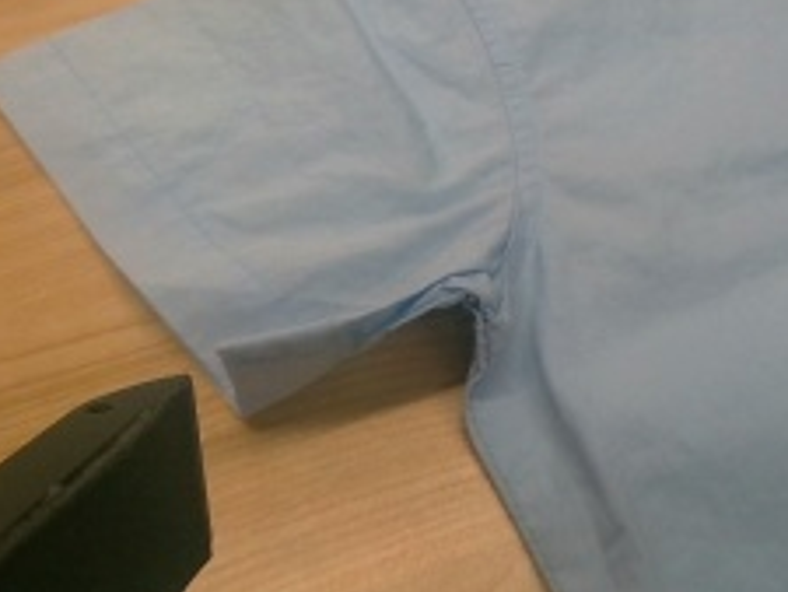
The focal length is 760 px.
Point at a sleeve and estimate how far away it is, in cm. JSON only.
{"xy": [257, 120], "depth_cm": 19.5}
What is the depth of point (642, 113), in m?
0.20
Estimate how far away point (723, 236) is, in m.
0.18
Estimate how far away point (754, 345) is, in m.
0.17
